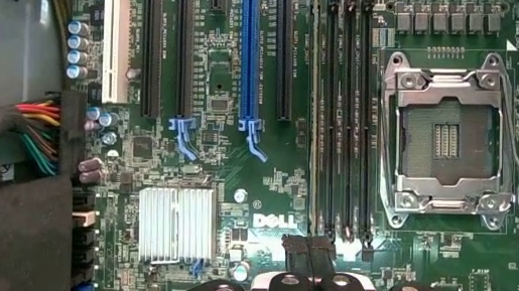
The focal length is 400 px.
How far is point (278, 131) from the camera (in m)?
0.24
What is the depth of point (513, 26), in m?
0.24
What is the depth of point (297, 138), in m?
0.24
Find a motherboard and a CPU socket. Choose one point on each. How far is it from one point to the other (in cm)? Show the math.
Motherboard: pixel (344, 71), depth: about 24.0 cm
CPU socket: pixel (448, 161), depth: about 23.3 cm
Offset in the image plane: about 8.1 cm
Depth offset = 24.0 - 23.3 = 0.7 cm
Total distance = sqrt(offset in the image plane^2 + depth offset^2) = sqrt(8.1^2 + 0.7^2) = 8.1 cm
